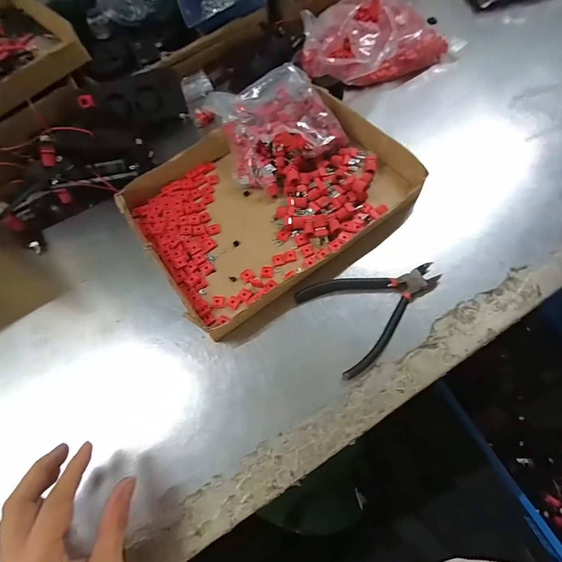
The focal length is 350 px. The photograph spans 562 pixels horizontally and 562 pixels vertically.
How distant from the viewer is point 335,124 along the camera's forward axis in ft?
1.436

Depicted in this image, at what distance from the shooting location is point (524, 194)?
405mm

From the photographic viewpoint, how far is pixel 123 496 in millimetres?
268

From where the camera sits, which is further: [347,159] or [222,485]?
[347,159]

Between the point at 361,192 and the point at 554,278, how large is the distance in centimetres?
21.9

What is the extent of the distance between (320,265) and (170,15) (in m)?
0.484

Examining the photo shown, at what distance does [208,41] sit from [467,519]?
756 mm

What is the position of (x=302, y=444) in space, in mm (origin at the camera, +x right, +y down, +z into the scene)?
(20, 149, 315)

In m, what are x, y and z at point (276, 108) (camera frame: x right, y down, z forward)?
(-0.005, -0.214, 0.430)

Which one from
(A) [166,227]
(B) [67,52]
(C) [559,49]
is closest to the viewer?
(A) [166,227]

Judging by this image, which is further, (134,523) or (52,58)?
(52,58)

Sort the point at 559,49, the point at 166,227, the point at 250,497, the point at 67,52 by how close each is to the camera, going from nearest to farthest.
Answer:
the point at 250,497 → the point at 166,227 → the point at 67,52 → the point at 559,49

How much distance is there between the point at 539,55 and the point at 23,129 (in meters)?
0.763

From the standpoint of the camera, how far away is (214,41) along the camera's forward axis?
536 mm

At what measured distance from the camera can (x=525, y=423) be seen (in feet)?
2.575

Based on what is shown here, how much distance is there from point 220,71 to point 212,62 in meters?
0.018

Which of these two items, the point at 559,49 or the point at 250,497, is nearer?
the point at 250,497

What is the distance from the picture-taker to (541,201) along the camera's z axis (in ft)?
1.293

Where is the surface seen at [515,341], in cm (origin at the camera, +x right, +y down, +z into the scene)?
(57.5, 14.9, 85.0)

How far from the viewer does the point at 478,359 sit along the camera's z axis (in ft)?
2.711

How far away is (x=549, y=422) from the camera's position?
2.590 feet

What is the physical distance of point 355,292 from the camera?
14.84 inches

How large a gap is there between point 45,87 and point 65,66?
0.039 m
